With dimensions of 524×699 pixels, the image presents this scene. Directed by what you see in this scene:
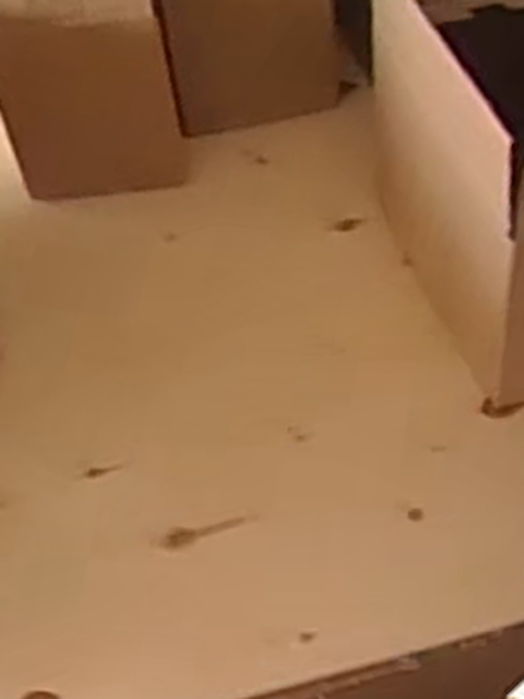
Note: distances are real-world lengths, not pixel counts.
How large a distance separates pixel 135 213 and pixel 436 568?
0.403 meters

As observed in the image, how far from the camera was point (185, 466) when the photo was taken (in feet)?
2.483

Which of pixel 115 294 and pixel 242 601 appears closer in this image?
pixel 242 601

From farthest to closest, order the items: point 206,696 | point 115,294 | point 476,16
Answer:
point 115,294
point 476,16
point 206,696

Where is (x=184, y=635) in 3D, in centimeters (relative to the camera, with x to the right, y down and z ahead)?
(-4.6, 16.8, 67.6)

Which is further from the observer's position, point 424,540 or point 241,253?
point 241,253

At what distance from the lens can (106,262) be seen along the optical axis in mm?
907

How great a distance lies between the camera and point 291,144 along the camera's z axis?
0.979 metres

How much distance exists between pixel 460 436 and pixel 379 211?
227 millimetres

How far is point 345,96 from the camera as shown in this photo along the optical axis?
0.997 m

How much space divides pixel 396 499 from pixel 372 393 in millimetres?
88

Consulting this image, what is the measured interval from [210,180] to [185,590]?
1.261 feet

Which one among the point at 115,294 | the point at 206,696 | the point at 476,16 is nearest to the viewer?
the point at 206,696

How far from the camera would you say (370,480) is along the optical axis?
2.448 feet

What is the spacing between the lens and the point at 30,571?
71.9cm

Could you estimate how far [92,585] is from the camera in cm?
71.0

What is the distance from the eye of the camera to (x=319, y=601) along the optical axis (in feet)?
2.246

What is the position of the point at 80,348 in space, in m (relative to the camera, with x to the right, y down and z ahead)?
(-0.130, 0.000, 0.836)

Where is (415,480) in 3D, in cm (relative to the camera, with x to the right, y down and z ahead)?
(9.9, 8.4, 74.5)

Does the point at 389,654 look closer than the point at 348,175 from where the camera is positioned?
Yes

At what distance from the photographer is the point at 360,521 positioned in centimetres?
72.6

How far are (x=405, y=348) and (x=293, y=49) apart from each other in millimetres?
270

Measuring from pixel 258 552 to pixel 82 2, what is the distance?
0.403 meters
